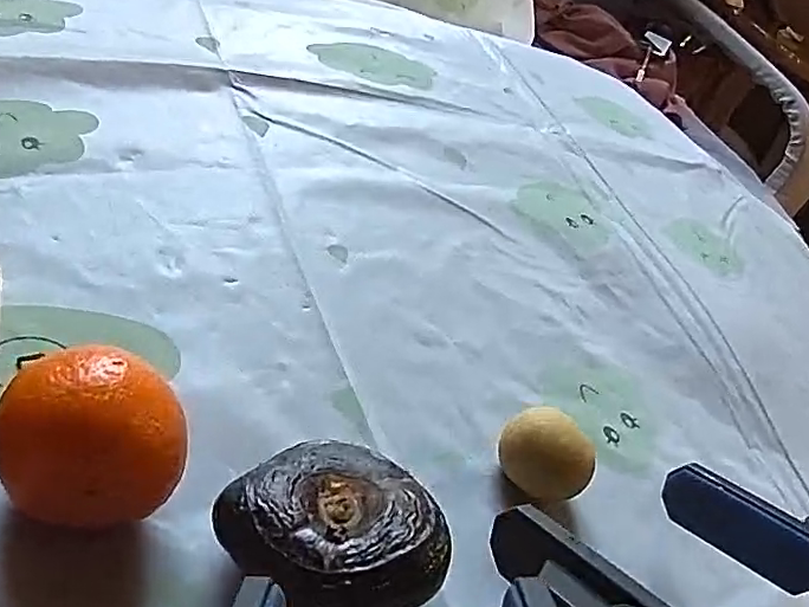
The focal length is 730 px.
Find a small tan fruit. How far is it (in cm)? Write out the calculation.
Position in the image: (549, 456)
Opposite edges: (510, 419), (581, 490)
Apparent size = √((581 - 510)² + (490 - 419)²) = 100 px
True size ≈ 2.9 cm
Depth = focal length · true size / apparent size = 730 · 2.9 / 100 = 21.2 cm
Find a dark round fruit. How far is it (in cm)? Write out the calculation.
Position in the image: (338, 525)
Opposite edges: (259, 465), (422, 602)
Apparent size = √((422 - 259)² + (602 - 465)²) = 213 px
True size ≈ 4.5 cm
Depth = focal length · true size / apparent size = 730 · 4.5 / 213 = 15.4 cm
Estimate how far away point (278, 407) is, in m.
0.19
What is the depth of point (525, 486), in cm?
20.4
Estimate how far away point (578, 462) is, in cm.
20.0
